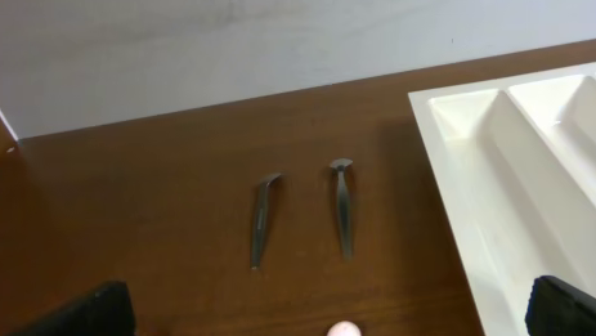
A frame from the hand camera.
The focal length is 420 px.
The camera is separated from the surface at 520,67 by 51.9 centimeters.
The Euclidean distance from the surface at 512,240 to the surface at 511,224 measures 1.6 centimeters.
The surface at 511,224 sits 31.1 centimeters from the camera.
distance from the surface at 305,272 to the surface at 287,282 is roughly 1.6 centimeters
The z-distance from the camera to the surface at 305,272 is 32.5 centimeters.
